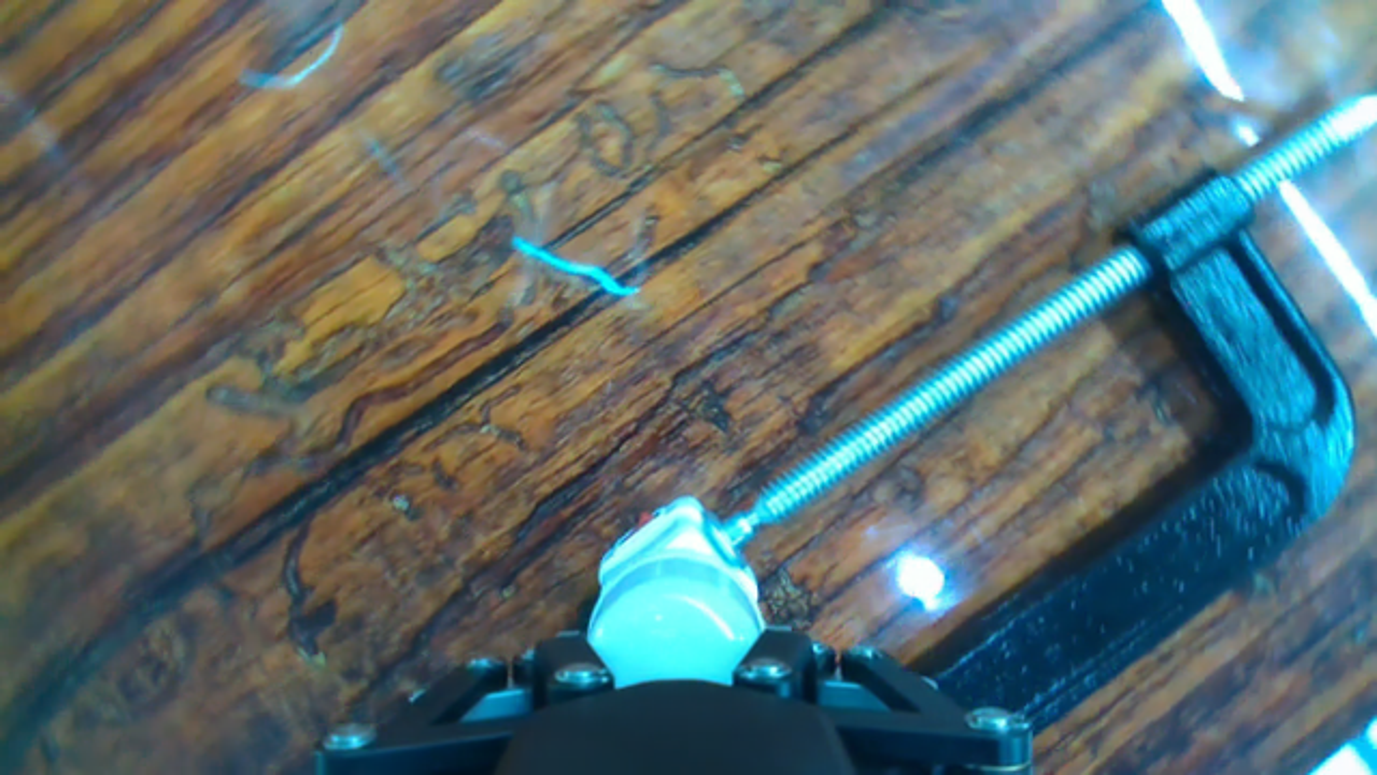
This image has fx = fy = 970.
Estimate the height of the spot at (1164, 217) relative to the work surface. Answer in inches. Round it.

It's 1 inch up.

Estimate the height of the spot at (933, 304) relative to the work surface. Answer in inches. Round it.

It's 0 inches up.

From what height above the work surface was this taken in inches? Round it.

The camera is at 14 inches.

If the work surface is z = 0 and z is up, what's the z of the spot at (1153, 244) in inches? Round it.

It's 1 inch up.

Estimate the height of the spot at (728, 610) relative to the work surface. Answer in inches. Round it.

It's 3 inches up.

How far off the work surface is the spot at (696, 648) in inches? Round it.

It's 4 inches up.

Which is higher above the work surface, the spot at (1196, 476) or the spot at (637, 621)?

It's the spot at (637, 621).

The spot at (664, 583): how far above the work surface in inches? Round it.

Its height is 3 inches.

